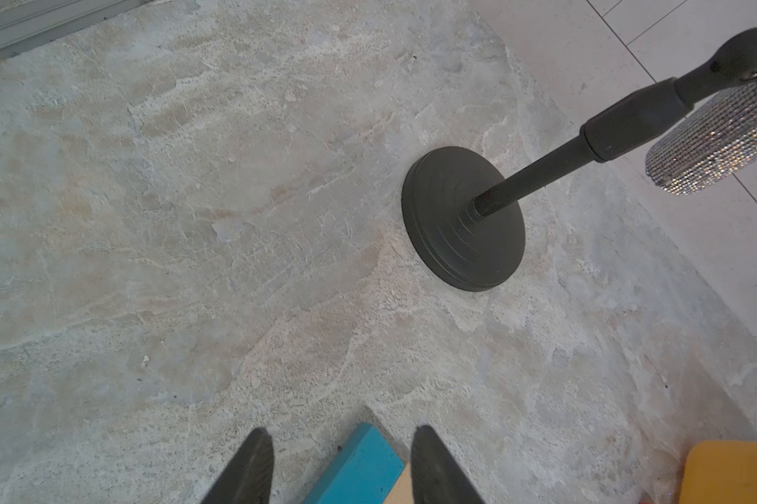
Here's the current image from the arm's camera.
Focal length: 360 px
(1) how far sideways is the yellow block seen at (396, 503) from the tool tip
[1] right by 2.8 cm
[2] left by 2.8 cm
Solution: [1]
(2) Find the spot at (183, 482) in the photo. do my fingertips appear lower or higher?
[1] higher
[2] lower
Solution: [1]
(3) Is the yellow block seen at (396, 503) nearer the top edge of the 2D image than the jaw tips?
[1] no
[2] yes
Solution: [1]
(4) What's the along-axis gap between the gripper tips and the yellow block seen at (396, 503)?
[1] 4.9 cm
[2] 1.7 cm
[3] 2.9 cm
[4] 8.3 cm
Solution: [1]
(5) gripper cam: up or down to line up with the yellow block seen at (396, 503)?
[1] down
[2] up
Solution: [1]
